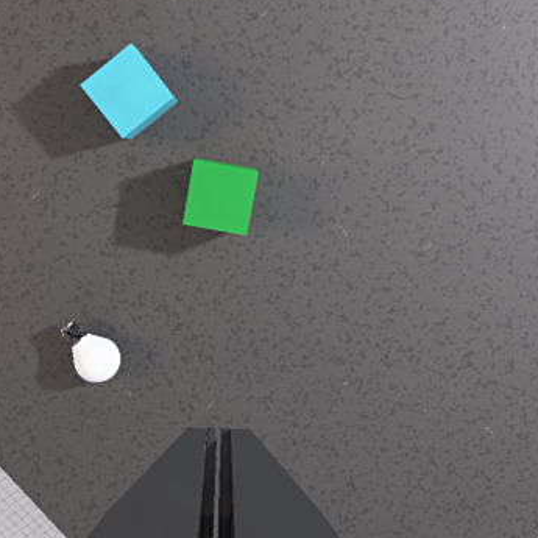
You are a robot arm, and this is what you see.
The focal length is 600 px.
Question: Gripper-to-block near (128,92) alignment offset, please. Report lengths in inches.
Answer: left by 2.3 inches, up by 3.4 inches

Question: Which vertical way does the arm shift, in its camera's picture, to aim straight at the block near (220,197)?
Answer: up

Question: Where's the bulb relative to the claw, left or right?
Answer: left

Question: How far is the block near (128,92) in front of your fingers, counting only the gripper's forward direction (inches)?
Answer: 11.1 inches

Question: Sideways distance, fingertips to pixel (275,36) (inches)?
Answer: right by 1.3 inches

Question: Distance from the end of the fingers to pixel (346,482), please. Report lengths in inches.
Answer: 15.5 inches

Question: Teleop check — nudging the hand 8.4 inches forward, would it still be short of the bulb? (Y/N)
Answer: Y

